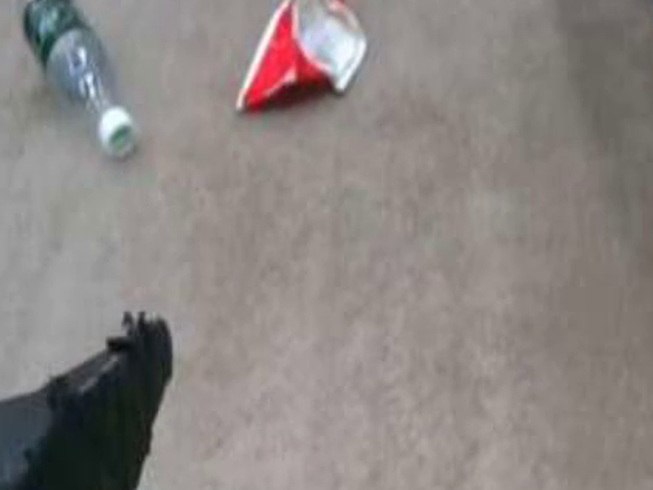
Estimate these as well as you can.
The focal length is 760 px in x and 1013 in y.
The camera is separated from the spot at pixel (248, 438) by 547 millimetres.
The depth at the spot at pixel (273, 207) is 688 millimetres.
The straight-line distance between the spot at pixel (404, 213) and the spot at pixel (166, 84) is 288 millimetres.
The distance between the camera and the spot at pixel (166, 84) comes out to 812 millimetres.
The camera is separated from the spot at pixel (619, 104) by 723 millimetres.
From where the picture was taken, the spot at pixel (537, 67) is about 773 millimetres away.
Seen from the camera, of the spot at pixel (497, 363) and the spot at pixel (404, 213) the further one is the spot at pixel (404, 213).
